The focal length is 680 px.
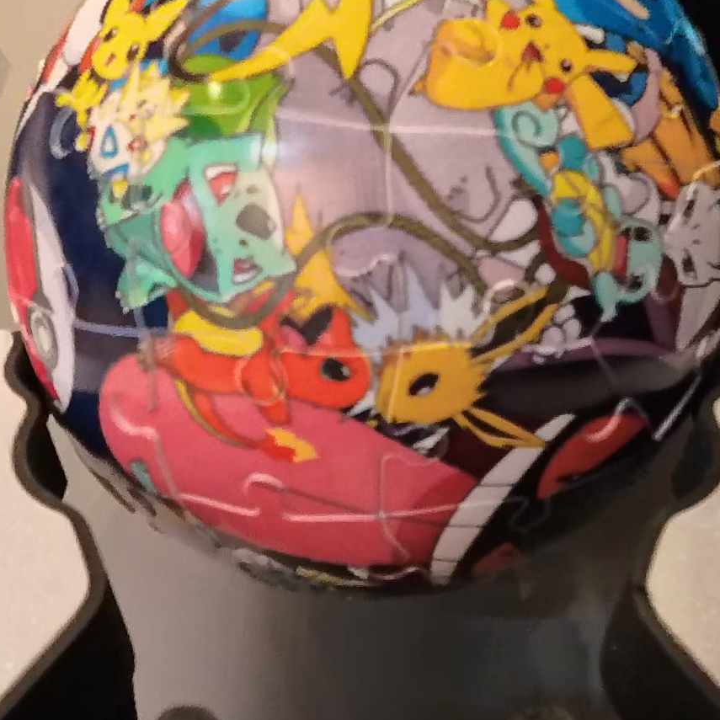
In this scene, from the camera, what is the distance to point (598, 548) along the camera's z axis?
0.597 ft

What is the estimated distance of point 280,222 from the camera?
0.073 meters

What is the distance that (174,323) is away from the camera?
0.079 meters

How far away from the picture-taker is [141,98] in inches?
3.09

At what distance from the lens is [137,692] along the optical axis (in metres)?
0.164

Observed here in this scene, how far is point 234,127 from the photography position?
0.244 ft

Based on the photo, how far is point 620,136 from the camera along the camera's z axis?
78 millimetres

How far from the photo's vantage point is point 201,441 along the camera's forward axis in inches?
3.28

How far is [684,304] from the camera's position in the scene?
8.5 cm
